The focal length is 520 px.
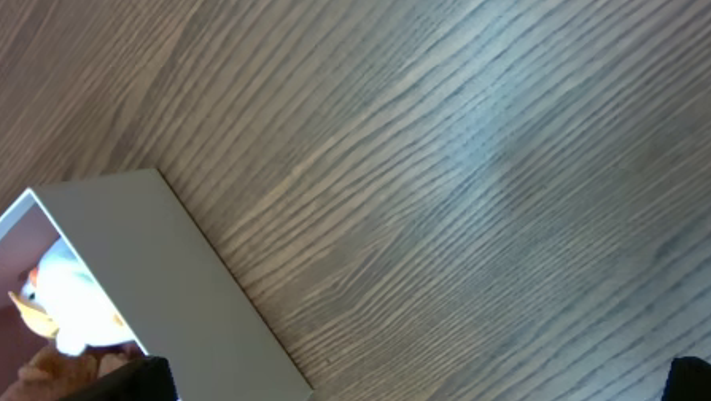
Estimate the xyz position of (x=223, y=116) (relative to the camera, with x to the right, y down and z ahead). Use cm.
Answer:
(-8.5, -5.5, 34.7)

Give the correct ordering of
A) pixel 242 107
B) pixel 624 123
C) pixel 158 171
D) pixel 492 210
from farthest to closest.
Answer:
pixel 158 171
pixel 242 107
pixel 492 210
pixel 624 123

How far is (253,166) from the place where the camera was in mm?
345

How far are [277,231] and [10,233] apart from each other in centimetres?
15.2

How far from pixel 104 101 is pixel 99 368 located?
0.189m

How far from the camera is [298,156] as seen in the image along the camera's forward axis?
33.2 centimetres

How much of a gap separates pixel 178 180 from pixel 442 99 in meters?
0.193

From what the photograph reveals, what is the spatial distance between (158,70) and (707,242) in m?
0.350

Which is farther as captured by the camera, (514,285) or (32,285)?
(32,285)

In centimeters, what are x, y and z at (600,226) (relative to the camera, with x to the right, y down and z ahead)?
(13.4, 1.4, 26.9)

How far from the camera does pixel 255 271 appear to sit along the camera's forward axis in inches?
14.18

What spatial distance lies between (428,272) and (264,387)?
0.124 metres

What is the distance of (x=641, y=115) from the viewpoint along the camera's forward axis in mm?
251

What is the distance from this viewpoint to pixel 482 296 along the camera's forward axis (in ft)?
0.990

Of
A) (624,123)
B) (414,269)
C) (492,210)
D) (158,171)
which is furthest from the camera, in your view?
(158,171)

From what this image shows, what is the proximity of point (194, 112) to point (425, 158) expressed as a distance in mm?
161

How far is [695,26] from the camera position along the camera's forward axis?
9.25 inches

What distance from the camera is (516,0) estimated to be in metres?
0.265

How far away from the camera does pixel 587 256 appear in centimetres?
27.4

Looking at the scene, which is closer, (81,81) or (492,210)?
(492,210)

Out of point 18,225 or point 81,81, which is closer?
point 18,225

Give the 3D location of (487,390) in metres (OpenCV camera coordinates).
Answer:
(0.082, 0.117, 0.311)

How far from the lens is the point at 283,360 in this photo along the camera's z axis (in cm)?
35.5
